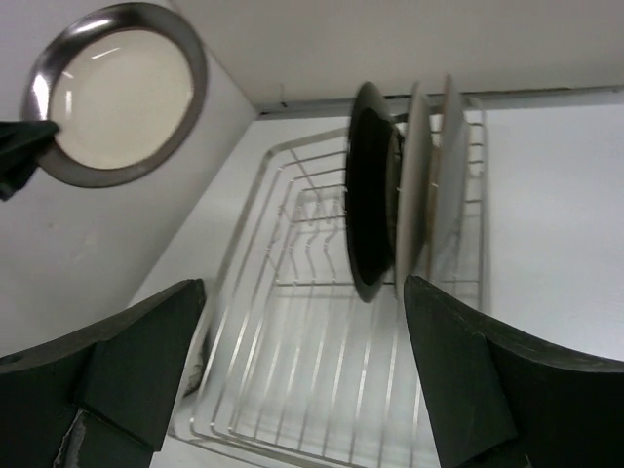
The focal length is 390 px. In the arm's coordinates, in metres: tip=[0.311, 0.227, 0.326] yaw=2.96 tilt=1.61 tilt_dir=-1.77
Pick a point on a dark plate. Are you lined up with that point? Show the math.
Dark plate: at (373, 136)
Spot straight below the gripper: (465, 449)
Gap right in the image ~ 0.019 m (as if seen from straight overhead; perspective puts the point's pixel left of the landing spot)
Gap up in the image ~ 0.198 m
Image right, in the arm's axes = (cos(yaw), sin(yaw)) = (cos(2.96), sin(2.96)) = (-0.984, 0.181)
Image up, in the arm's axes = (-sin(yaw), cos(yaw)) = (-0.181, -0.984)
Move = gap right * image right + gap up * image up = 0.019 * (-0.984, 0.181) + 0.198 * (-0.181, -0.984) = (-0.055, -0.191) m
Target = tip + move = (0.311, 0.227) + (-0.055, -0.191) = (0.256, 0.036) m
Length of the move = sqrt((-0.055)**2 + (-0.191)**2) = 0.199 m
Lined up (within 0.02 m)? 0.199 >= 0.02, so no
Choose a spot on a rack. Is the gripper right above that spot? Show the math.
Rack: at (310, 384)
Spot straight below the gripper: (465, 449)
Gap right in the image ~ -0.152 m
Gap up in the image ~ 0.084 m
Image right, in the arm's axes = (cos(yaw), sin(yaw)) = (cos(2.96), sin(2.96)) = (-0.984, 0.181)
Image up, in the arm's axes = (-sin(yaw), cos(yaw)) = (-0.181, -0.984)
Move = gap right * image right + gap up * image up = -0.152 * (-0.984, 0.181) + 0.084 * (-0.181, -0.984) = (0.134, -0.110) m
Target = tip + move = (0.311, 0.227) + (0.134, -0.110) = (0.445, 0.117) m
Length of the move = sqrt(0.134**2 + (-0.110)**2) = 0.173 m
Lined up (within 0.02 m)? 0.173 >= 0.02, so no
